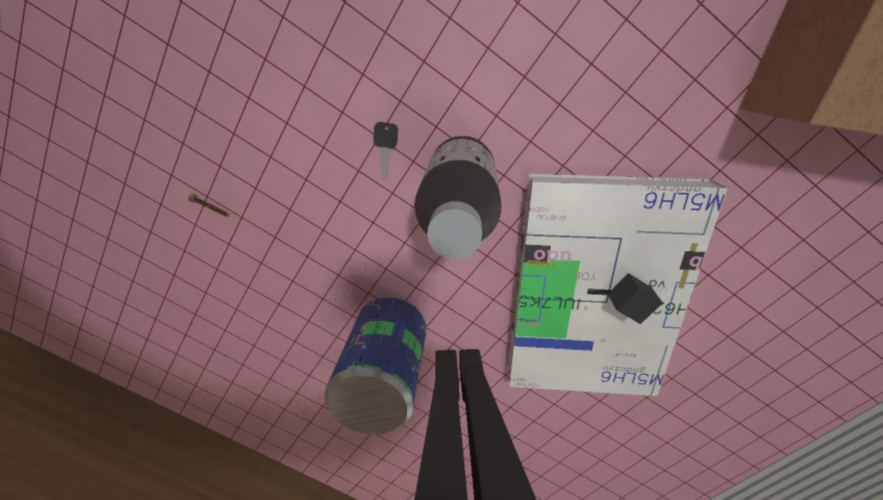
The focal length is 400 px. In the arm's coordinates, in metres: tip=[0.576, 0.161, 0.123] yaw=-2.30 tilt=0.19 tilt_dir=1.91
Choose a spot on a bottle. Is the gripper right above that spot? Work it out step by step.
Bottle: pixel (458, 197)
Spot straight below the gripper: (465, 235)
Offset right in the picture ≈ -0.004 m
Offset up in the picture ≈ 0.015 m
Picture right, in the arm's axes = (cos(yaw), sin(yaw)) = (cos(-2.30), sin(-2.30)) = (-0.666, -0.746)
Picture up, in the arm's axes = (-sin(yaw), cos(yaw)) = (0.746, -0.666)
Move = offset right × picture right + offset up × picture up = -0.004 × (-0.666, -0.746) + 0.015 × (0.746, -0.666) = (0.014, -0.007) m
Target = tip + move = (0.576, 0.161) + (0.014, -0.007) = (0.590, 0.154) m
Distance to move = √(0.014² + (-0.007)²) = 0.016 m
Lined up (within 0.02 m)? 0.016 < 0.02, so yes
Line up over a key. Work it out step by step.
Key: pixel (385, 142)
Spot straight below the gripper: (465, 235)
Offset right in the picture ≈ -0.071 m
Offset up in the picture ≈ 0.024 m
Picture right, in the arm's axes = (cos(yaw), sin(yaw)) = (cos(-2.30), sin(-2.30)) = (-0.666, -0.746)
Picture up, in the arm's axes = (-sin(yaw), cos(yaw)) = (0.746, -0.666)
Move = offset right × picture right + offset up × picture up = -0.071 × (-0.666, -0.746) + 0.024 × (0.746, -0.666) = (0.065, 0.037) m
Target = tip + move = (0.576, 0.161) + (0.065, 0.037) = (0.641, 0.198) m
Distance to move = √(0.065² + 0.037²) = 0.075 m
Lined up before the move (within 0.02 m)? 0.075 ≥ 0.02, so no
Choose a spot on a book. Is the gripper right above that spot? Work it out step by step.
Book: pixel (589, 261)
Spot straight below the gripper: (465, 235)
Offset right in the picture ≈ 0.105 m
Offset up in the picture ≈ -0.076 m
Picture right, in the arm's axes = (cos(yaw), sin(yaw)) = (cos(-2.30), sin(-2.30)) = (-0.666, -0.746)
Picture up, in the arm's axes = (-sin(yaw), cos(yaw)) = (0.746, -0.666)
Move = offset right × picture right + offset up × picture up = 0.105 × (-0.666, -0.746) + (-0.076) × (0.746, -0.666) = (-0.127, -0.028) m
Target = tip + move = (0.576, 0.161) + (-0.127, -0.028) = (0.449, 0.133) m
Distance to move = √((-0.127)² + (-0.028)²) = 0.130 m
Lined up (within 0.02 m)? 0.130 ≥ 0.02, so no
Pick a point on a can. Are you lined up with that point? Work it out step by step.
Can: pixel (378, 368)
Spot straight below the gripper: (465, 235)
Offset right in the picture ≈ -0.070 m
Offset up in the picture ≈ -0.132 m
Picture right, in the arm's axes = (cos(yaw), sin(yaw)) = (cos(-2.30), sin(-2.30)) = (-0.666, -0.746)
Picture up, in the arm's axes = (-sin(yaw), cos(yaw)) = (0.746, -0.666)
Move = offset right × picture right + offset up × picture up = -0.070 × (-0.666, -0.746) + (-0.132) × (0.746, -0.666) = (-0.052, 0.140) m
Target = tip + move = (0.576, 0.161) + (-0.052, 0.140) = (0.524, 0.301) m
Distance to move = √((-0.052)² + 0.140²) = 0.149 m
Lined up (within 0.02 m)? 0.149 ≥ 0.02, so no
